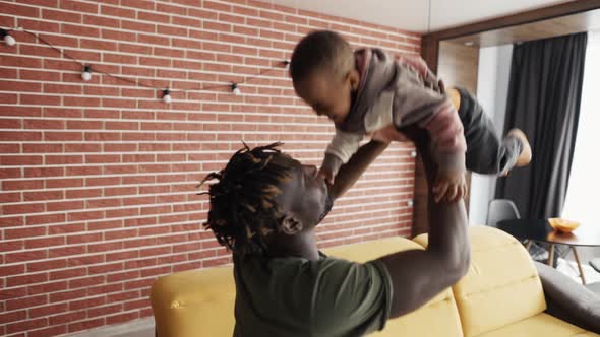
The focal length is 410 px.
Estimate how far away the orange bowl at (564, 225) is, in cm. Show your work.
Endpoints: (548, 220), (579, 226)
True size ~ 26.1 cm
Apparent size = sqrt((579 - 548)**2 + (226 - 220)**2) = 32 px
Depth = focal length * true size / apparent size = 410 * 26.1 / 32 = 334.4 cm
